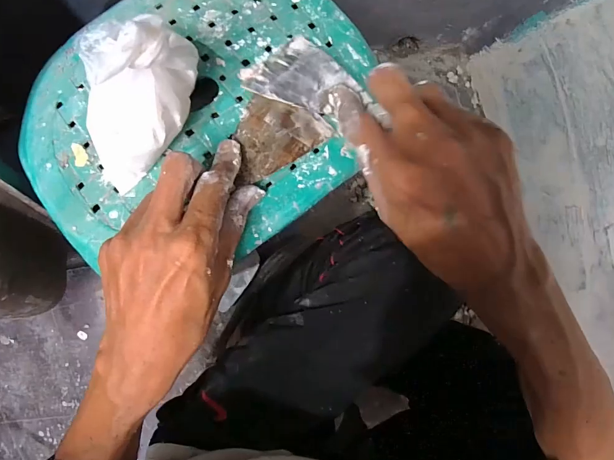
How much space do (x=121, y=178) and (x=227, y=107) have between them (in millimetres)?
99

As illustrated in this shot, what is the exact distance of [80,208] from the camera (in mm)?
260

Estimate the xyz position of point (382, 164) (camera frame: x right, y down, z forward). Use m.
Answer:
(0.041, -0.035, 0.200)

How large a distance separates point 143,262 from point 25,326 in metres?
0.70

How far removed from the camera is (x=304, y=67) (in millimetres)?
282

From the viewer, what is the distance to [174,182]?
216 millimetres

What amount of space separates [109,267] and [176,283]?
0.05 metres

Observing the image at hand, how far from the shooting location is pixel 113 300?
217 mm

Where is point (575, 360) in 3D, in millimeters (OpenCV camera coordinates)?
(191, 82, 206)

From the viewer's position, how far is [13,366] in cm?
62.7

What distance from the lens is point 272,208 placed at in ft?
0.96

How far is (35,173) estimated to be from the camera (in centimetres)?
24.8

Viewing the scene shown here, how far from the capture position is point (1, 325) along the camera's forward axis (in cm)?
62.5

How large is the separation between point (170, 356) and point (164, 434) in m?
0.27

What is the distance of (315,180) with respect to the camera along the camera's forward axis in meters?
0.30

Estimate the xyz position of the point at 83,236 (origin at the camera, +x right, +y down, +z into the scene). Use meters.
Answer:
(-0.171, 0.002, 0.259)
